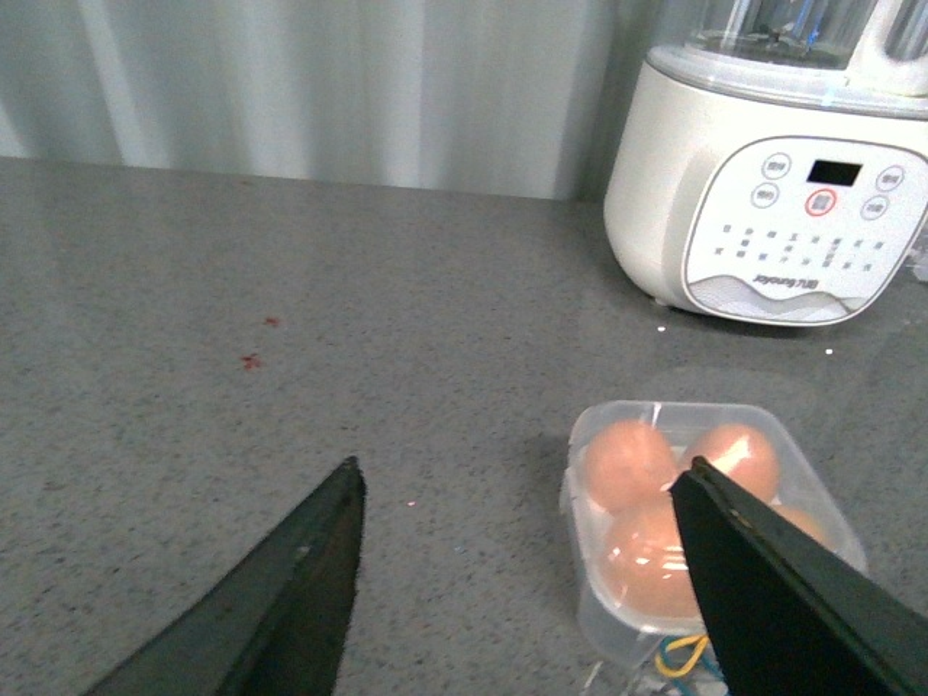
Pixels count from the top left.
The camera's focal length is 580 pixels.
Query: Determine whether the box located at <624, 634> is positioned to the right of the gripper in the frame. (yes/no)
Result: yes
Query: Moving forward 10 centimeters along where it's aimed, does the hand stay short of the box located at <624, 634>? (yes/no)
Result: no
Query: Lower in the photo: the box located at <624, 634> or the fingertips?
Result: the box located at <624, 634>
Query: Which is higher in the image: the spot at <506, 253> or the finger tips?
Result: the spot at <506, 253>
